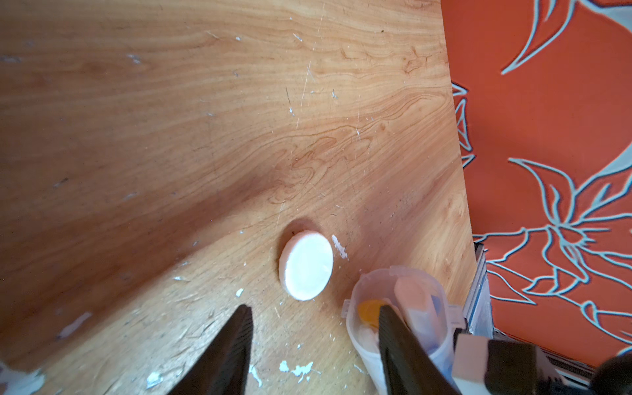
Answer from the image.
<question>Does the camera see pixel (266, 234) at a greater distance than pixel (531, 193)? Answer yes or no.</question>
<answer>No.</answer>
<question>At what distance from the camera does pixel (191, 195) appear? Use a full sentence.</question>
<answer>Pixel (191, 195) is at a depth of 119 mm.</answer>
<question>Based on this photo, what's the distance between pixel (227, 93) and pixel (136, 236)? Use a full sentence.</question>
<answer>The real-world distance between pixel (227, 93) and pixel (136, 236) is approximately 86 mm.</answer>
